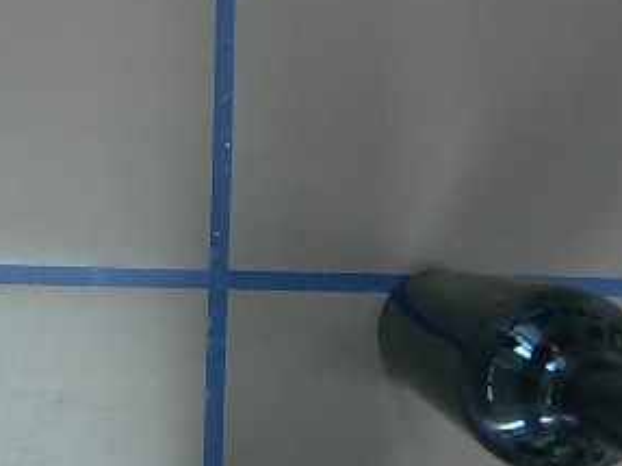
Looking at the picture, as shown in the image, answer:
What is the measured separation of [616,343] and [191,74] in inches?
9.75

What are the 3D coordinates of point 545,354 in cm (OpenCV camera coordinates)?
(8.3, 4.3, 37.2)

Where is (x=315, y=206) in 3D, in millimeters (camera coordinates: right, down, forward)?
(2, -13, 523)

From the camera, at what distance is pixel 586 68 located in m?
0.542

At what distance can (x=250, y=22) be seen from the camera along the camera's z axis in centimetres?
51.4

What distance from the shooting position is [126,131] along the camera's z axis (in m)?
0.506

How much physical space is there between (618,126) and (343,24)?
15.3 centimetres

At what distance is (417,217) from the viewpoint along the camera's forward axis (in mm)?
531

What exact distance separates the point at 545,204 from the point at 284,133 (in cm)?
14.1

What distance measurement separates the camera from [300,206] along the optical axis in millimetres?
521

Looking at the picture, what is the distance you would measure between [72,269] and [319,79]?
160mm

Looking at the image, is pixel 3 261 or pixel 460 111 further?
pixel 460 111

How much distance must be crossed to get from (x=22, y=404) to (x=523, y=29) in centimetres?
32.2

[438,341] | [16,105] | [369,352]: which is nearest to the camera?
[438,341]

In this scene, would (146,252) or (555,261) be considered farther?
(555,261)

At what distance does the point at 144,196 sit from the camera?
0.508m

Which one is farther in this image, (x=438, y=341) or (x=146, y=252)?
(x=146, y=252)

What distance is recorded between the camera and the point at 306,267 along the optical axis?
20.59 inches

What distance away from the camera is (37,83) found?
49.8 centimetres

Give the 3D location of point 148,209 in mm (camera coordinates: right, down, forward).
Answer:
(-83, -12, 509)

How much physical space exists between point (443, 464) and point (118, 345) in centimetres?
18.1

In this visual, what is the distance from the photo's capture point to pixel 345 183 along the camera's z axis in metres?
0.525

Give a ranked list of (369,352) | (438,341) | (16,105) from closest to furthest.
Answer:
(438,341) < (16,105) < (369,352)
